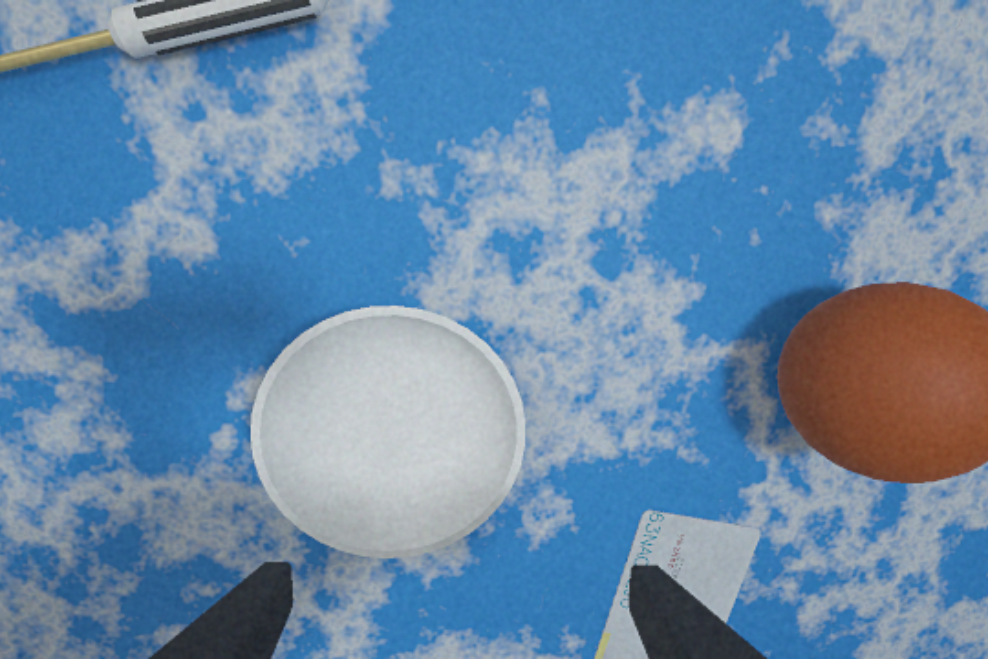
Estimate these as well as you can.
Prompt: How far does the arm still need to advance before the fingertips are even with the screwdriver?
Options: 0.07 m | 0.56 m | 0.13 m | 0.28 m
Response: 0.07 m

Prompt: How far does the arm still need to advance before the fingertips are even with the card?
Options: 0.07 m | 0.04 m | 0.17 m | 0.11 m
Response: 0.11 m

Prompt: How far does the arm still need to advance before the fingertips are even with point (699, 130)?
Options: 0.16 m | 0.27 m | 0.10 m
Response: 0.10 m

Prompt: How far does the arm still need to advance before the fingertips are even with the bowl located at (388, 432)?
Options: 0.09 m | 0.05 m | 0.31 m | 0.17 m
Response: 0.09 m

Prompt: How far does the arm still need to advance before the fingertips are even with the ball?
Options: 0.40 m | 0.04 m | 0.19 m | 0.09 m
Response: 0.04 m

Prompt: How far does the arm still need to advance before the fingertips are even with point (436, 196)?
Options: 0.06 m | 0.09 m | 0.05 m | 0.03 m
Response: 0.09 m

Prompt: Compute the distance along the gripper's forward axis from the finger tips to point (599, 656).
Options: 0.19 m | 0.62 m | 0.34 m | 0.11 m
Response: 0.11 m

